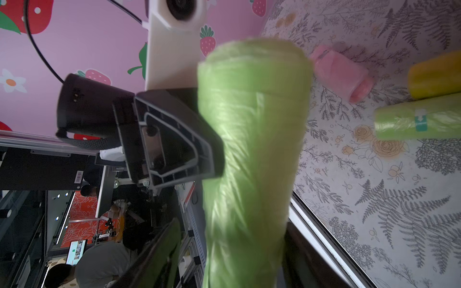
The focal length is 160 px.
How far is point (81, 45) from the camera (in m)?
0.470
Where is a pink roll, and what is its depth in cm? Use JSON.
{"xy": [340, 74], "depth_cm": 30.1}
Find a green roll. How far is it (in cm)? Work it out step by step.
Position in the image: (399, 123)
Opposite edges: (417, 101), (418, 138)
Apparent size = sqrt((418 - 417)^2 + (138 - 101)^2) = 37 px
True size ≈ 5.0 cm
Depth = focal length * true size / apparent size = 160 * 5.0 / 37 = 21.6 cm
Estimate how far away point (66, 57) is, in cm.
47.0
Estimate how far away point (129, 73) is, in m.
0.553
